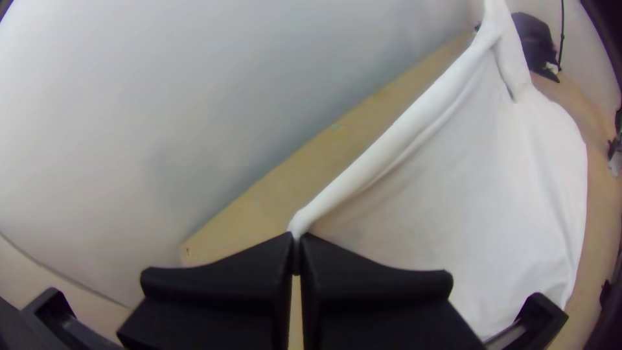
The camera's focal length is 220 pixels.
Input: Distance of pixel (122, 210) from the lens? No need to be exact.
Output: 37 centimeters.
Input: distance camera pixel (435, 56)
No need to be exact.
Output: 49 centimeters.
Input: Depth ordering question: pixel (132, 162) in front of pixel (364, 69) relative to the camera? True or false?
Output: True.
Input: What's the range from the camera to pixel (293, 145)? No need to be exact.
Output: 51 centimeters.
